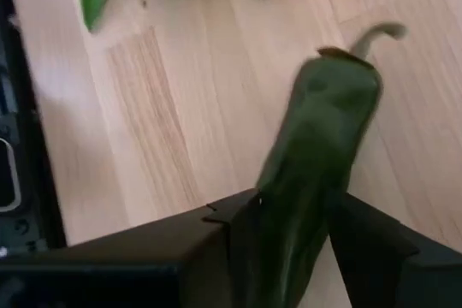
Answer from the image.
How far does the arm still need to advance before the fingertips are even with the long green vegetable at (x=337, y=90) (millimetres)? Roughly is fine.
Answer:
12 mm.
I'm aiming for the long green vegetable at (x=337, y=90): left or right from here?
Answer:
Right.
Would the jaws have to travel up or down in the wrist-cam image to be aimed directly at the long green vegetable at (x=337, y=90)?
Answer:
Up.
